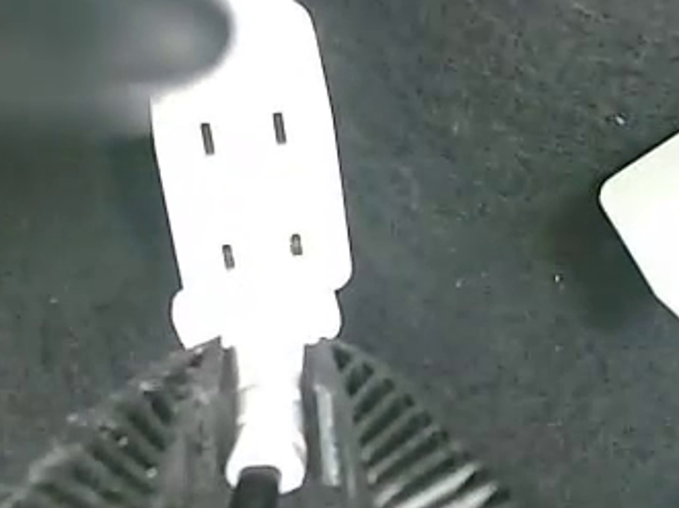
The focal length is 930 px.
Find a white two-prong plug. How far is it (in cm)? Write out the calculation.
Pixel: (245, 138)
Endpoints: (234, 33), (284, 491)
Apparent size = √((284 - 234)² + (491 - 33)²) = 461 px
Physical size ≈ 6.7 cm
Depth = focal length · physical size / apparent size = 930 · 6.7 / 461 = 13.5 cm
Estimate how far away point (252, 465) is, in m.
0.12
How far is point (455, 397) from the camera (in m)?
0.20
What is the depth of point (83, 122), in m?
0.17
